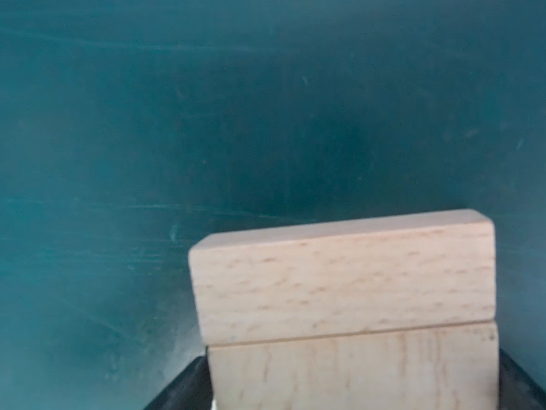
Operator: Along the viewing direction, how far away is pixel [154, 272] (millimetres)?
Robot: Looks like 102 millimeters.
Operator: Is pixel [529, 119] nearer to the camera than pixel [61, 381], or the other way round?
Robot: That would be pixel [529, 119].
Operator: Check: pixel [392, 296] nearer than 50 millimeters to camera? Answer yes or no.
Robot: No.
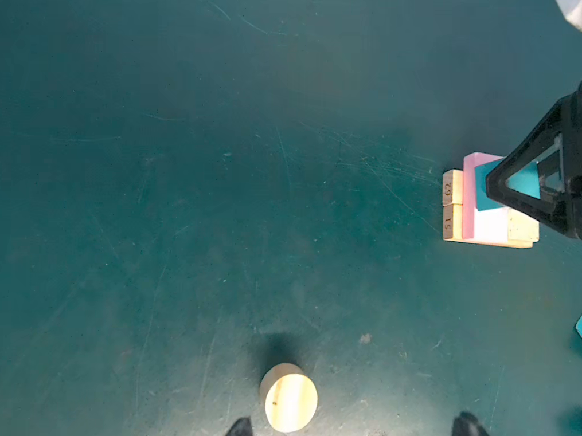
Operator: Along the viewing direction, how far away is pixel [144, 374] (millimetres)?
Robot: Looks like 242 millimeters.
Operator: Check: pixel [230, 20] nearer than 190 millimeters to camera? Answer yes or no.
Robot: No.
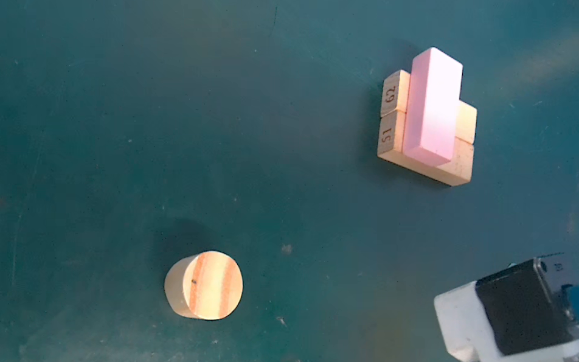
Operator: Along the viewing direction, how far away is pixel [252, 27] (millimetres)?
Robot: Looks like 253 millimeters.
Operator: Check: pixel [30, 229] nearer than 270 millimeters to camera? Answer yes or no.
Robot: Yes.
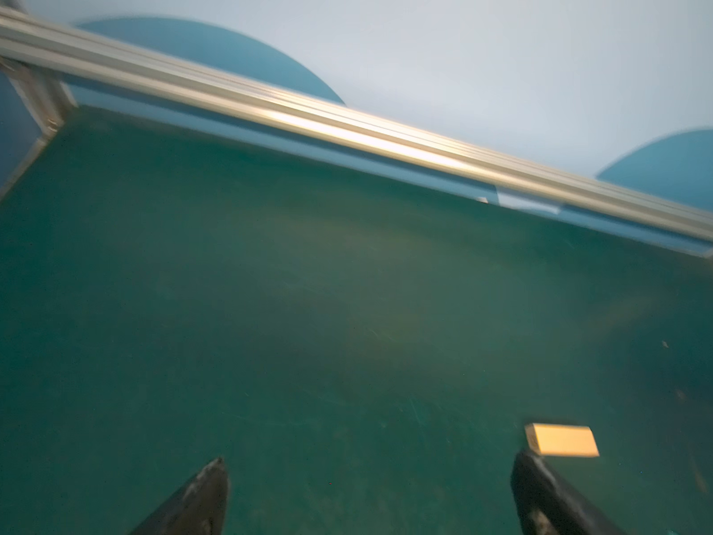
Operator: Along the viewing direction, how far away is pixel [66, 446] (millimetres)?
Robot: Looks like 219 millimeters.
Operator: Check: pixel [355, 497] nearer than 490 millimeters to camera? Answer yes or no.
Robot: Yes.
